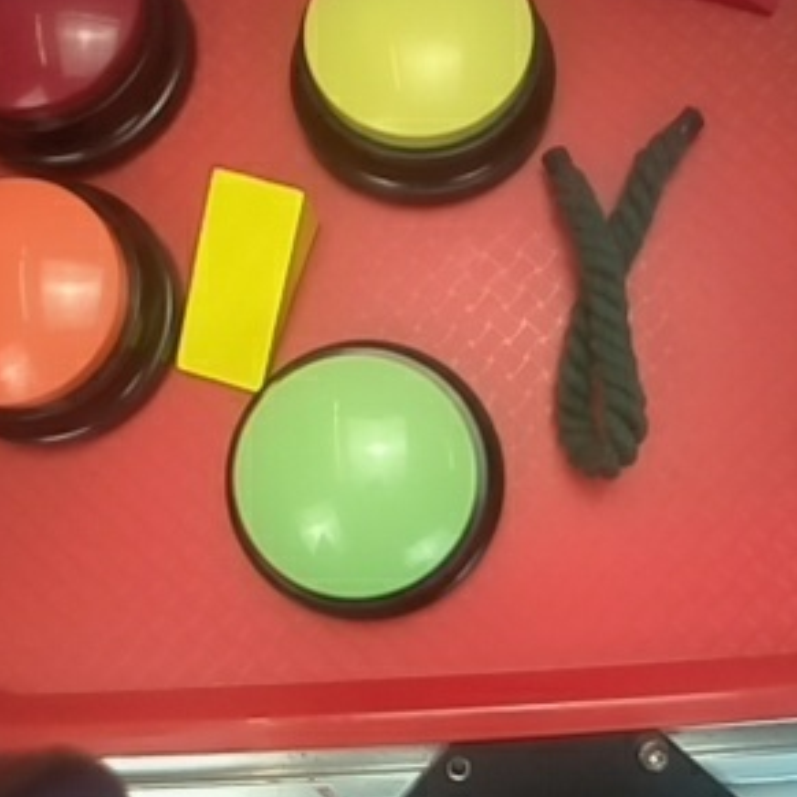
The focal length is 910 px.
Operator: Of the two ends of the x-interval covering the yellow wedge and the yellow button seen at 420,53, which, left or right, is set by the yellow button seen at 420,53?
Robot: right
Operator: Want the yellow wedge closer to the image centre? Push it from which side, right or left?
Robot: left
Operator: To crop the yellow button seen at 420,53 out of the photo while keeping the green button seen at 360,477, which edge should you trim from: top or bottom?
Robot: top
